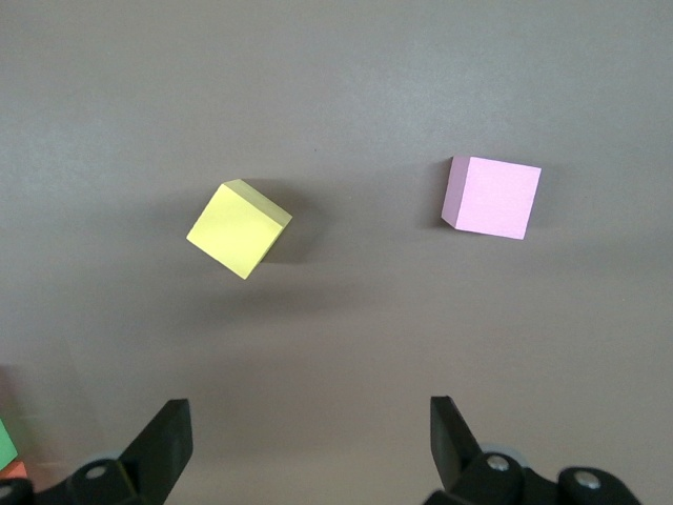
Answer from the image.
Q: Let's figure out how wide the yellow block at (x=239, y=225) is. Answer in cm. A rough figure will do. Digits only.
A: 6
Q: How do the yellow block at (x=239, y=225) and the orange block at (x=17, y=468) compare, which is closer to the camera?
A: yellow block
